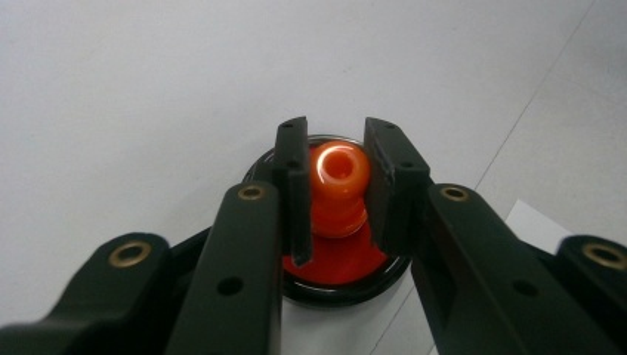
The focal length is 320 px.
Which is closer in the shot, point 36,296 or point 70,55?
point 36,296

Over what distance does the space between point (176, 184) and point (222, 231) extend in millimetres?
82

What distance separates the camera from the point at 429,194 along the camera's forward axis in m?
0.072

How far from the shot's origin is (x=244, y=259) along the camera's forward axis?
5.5 centimetres

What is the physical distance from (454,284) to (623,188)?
5.78 inches

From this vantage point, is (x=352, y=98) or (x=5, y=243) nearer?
(x=5, y=243)

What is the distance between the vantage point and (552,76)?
0.602 feet

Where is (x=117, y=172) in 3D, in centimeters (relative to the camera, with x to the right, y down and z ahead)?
(-8.2, -0.2, 13.3)

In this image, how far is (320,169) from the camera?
9.5cm

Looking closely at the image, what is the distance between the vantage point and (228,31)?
0.183 meters

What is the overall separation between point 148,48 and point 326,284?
0.155 m

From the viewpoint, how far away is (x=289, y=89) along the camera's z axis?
164 millimetres

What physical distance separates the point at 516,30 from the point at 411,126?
0.383ft

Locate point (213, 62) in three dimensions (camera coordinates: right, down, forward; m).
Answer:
(-0.053, -0.061, 0.169)

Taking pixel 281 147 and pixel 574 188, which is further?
pixel 574 188

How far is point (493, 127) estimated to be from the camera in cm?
16.0

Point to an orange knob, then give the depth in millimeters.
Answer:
(337, 181), 94 millimeters

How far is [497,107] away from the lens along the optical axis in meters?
0.168
